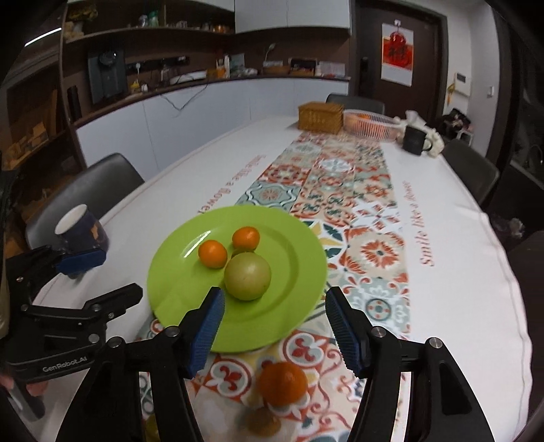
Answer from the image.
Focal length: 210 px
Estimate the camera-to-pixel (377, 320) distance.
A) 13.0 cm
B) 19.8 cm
B
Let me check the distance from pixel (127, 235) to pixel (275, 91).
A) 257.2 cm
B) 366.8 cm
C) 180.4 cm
C
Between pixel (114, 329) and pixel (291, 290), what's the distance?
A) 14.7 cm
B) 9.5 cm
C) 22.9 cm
C
